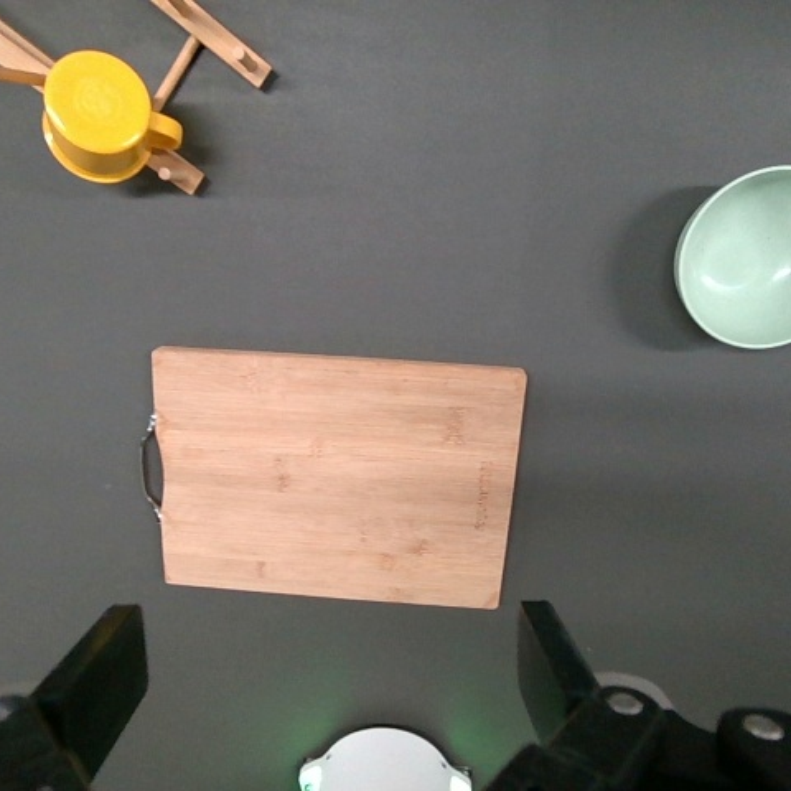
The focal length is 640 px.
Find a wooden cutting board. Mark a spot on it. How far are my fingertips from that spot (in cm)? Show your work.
Where the fingertips would meet: at (334, 643), depth ≈ 16.4 cm
Wooden cutting board: at (327, 477), depth ≈ 59.0 cm
Forward = object depth - fingertip depth = 59.0 - 16.4 = 42.6 cm
Right of the fingertips ≈ -3.3 cm
Down from the fingertips ≈ 0.6 cm
Distance = √(forward² + right² + down²) = √(42.6² + (-3.3)² + 0.6²) = 42.7 cm
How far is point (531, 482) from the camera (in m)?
0.592
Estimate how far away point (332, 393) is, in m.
0.568
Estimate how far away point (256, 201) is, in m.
0.538
